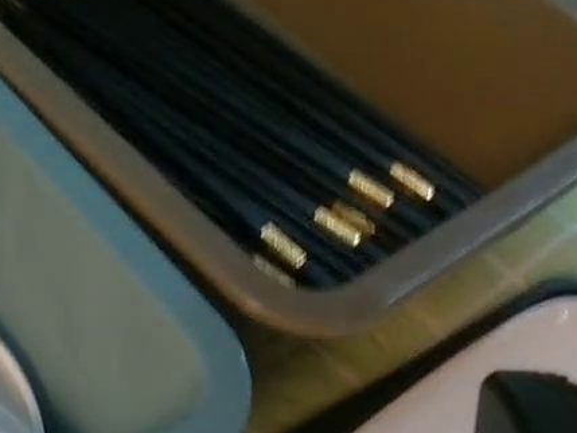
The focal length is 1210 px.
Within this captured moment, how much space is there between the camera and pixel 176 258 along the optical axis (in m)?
0.362

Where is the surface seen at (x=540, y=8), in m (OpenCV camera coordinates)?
(0.099, -0.083, 0.499)

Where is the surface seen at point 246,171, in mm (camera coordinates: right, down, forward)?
(-17, -18, 500)

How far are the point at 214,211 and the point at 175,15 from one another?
121 millimetres

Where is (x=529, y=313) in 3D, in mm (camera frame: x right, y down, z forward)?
(86, 35, 464)

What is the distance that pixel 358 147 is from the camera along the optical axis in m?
0.528

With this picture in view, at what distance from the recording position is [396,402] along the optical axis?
427mm

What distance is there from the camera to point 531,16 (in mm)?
502

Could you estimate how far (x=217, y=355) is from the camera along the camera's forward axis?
1.106 feet

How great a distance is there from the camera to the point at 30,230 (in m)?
0.371

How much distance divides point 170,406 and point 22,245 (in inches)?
2.92

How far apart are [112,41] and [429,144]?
5.79 inches

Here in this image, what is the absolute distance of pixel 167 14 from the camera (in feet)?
1.819

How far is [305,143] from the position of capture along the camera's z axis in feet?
1.712

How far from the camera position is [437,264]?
0.381 meters

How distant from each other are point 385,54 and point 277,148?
0.241ft
